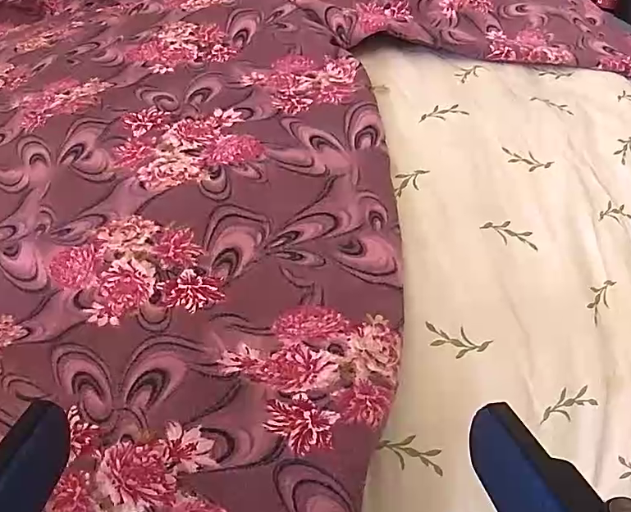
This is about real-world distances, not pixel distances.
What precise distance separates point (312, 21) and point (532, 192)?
0.167m

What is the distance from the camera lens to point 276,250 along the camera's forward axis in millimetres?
198

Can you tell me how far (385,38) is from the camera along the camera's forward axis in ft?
0.970

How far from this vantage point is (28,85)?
28.0cm

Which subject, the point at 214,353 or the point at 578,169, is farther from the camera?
the point at 578,169

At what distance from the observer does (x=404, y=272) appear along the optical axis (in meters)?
0.199

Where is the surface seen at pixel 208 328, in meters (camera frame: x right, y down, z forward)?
(-0.038, 0.026, 0.176)

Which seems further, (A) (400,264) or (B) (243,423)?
(A) (400,264)

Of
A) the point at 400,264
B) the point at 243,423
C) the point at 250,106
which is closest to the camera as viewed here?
the point at 243,423

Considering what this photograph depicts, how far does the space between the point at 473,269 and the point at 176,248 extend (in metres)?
0.122

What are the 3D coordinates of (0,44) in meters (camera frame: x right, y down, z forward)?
(-0.263, -0.181, 0.338)

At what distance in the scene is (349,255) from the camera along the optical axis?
0.647ft

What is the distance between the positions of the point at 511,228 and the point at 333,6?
180 mm

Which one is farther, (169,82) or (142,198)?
(169,82)

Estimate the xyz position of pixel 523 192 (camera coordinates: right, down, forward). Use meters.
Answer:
(0.099, -0.030, 0.224)

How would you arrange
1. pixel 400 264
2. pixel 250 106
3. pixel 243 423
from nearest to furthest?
pixel 243 423 < pixel 400 264 < pixel 250 106

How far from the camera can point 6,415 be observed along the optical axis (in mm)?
149

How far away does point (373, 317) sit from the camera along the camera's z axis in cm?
18.1

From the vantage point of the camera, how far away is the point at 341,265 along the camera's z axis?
0.638 feet

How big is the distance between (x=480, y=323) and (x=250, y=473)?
10.4cm

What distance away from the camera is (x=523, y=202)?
22.1cm

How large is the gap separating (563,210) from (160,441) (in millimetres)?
199

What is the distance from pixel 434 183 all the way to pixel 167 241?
0.396 ft
